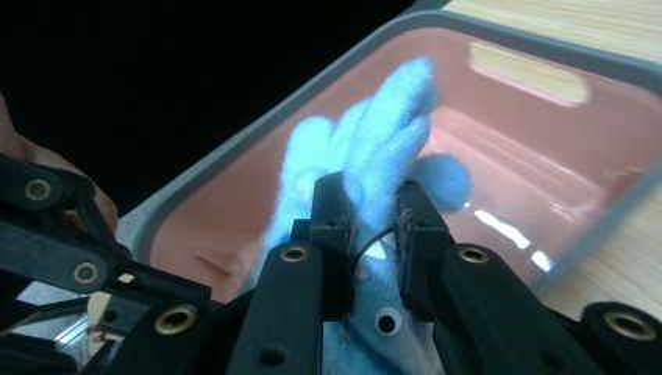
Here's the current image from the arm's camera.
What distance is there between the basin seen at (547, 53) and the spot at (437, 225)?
About 0.173m apart.
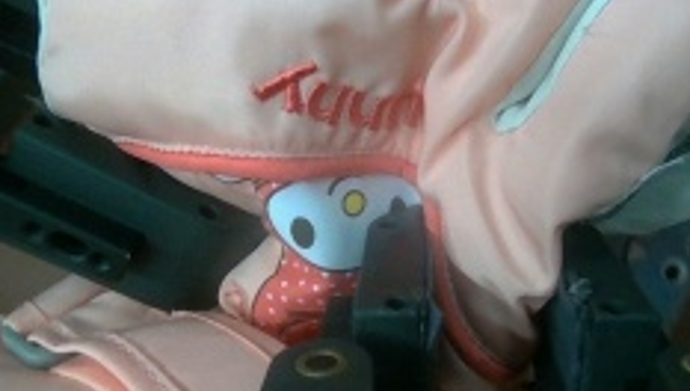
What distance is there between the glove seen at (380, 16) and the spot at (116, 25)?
About 0.041m apart.
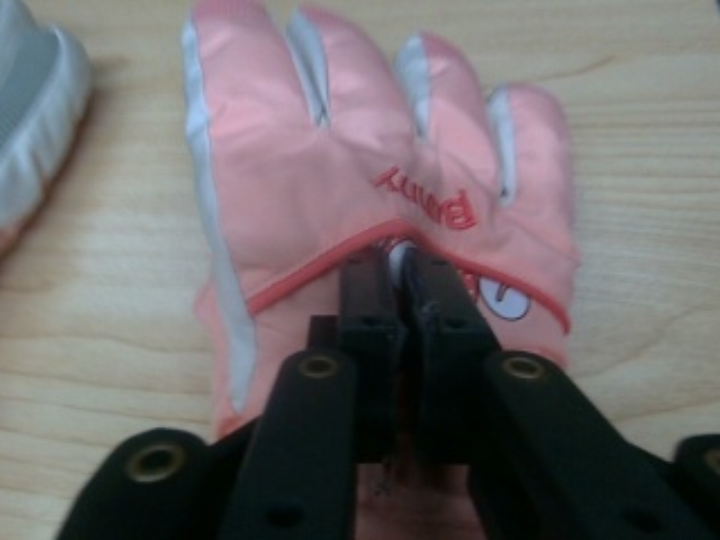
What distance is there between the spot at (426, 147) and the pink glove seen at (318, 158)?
About 0.031m apart.
